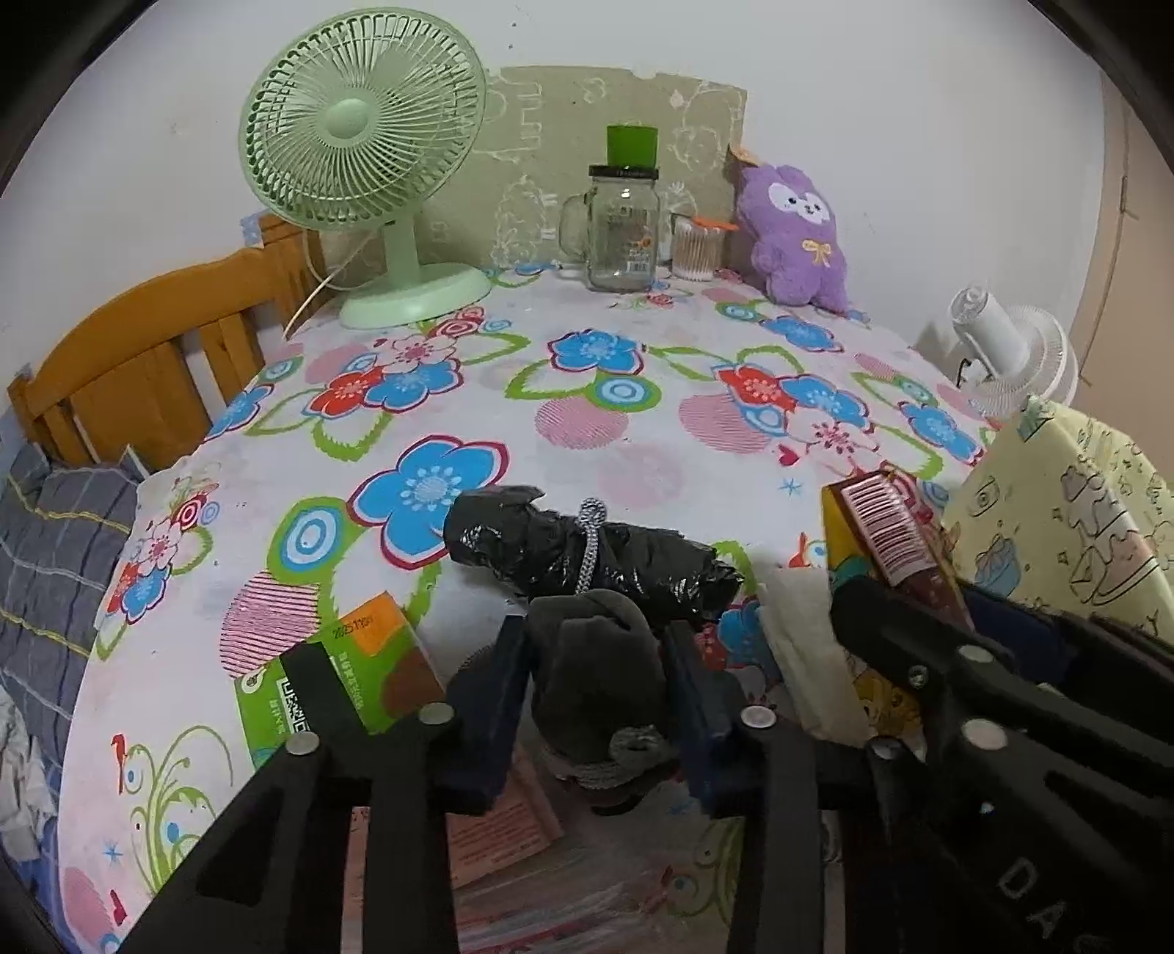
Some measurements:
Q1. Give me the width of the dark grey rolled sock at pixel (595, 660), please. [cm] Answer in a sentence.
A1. Width-wise, the dark grey rolled sock at pixel (595, 660) comes in at 2.9 cm.

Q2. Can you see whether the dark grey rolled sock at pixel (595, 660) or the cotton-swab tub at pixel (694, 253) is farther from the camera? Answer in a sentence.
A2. When the dark grey rolled sock at pixel (595, 660) and the cotton-swab tub at pixel (694, 253) are compared by camera distance, the farther is the cotton-swab tub.

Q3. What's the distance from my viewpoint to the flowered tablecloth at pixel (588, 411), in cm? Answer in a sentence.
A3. The camera is separated from the flowered tablecloth at pixel (588, 411) by 26.8 cm.

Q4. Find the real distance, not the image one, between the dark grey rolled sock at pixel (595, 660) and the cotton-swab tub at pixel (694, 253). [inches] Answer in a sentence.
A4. Going straight from the dark grey rolled sock at pixel (595, 660) to the cotton-swab tub at pixel (694, 253) covers 20.9 in.

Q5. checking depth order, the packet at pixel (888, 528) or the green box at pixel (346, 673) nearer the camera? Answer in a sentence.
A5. Depth-wise, of the packet at pixel (888, 528) and the green box at pixel (346, 673), the nearer is the packet.

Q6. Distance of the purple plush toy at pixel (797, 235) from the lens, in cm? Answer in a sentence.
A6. The depth of the purple plush toy at pixel (797, 235) is 42.0 cm.

